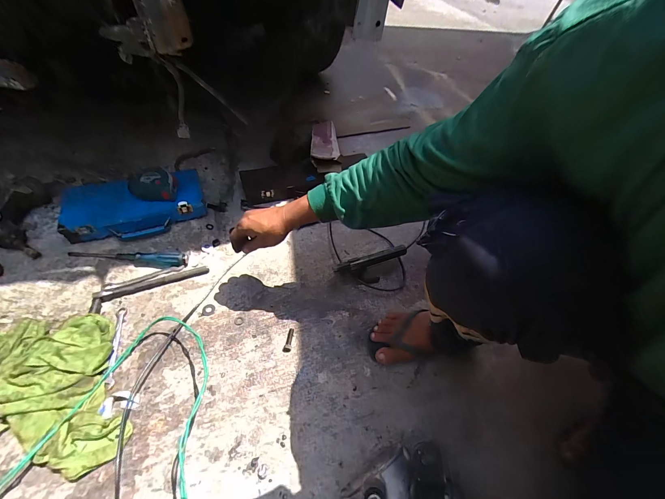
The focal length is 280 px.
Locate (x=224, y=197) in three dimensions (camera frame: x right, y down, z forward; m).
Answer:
(-0.328, -0.157, 0.852)

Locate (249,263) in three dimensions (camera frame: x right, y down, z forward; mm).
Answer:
(-210, 36, 710)

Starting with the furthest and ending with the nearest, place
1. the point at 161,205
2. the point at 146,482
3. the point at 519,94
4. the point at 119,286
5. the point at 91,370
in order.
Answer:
1. the point at 161,205
2. the point at 119,286
3. the point at 91,370
4. the point at 146,482
5. the point at 519,94

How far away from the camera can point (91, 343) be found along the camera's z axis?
0.529 meters

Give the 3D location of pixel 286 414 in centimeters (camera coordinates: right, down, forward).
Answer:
(-8.4, 30.2, 51.5)

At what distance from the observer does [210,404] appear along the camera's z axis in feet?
1.690

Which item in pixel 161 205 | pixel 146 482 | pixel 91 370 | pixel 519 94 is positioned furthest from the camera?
pixel 161 205

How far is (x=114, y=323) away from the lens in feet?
1.941

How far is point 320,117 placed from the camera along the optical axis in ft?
4.046

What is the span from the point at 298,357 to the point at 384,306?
0.759 ft

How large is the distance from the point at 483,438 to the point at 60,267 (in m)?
0.964

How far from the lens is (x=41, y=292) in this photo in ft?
1.973

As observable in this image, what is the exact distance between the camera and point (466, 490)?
0.487 meters

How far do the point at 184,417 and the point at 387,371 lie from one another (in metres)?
0.389

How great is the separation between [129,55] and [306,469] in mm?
790

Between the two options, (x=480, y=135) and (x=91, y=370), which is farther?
(x=91, y=370)

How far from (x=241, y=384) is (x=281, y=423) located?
104 millimetres

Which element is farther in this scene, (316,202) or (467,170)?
(316,202)

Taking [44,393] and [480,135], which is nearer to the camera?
[480,135]

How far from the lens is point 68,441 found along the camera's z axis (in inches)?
17.63

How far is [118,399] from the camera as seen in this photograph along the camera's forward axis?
500mm

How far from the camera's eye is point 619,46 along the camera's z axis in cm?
17.2

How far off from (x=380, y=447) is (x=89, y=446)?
0.477 metres
